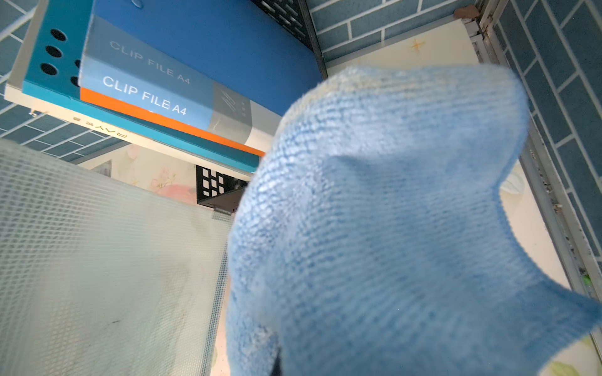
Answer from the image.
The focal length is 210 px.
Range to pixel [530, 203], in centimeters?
30.1 centimeters
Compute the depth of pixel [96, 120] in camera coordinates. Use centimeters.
18.4 centimeters
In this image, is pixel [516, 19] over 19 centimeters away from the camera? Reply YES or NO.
YES
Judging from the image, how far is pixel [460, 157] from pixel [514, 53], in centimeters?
49.5 centimeters
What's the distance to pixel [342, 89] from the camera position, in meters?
0.061 meters
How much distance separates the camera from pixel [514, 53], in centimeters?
37.3 centimeters
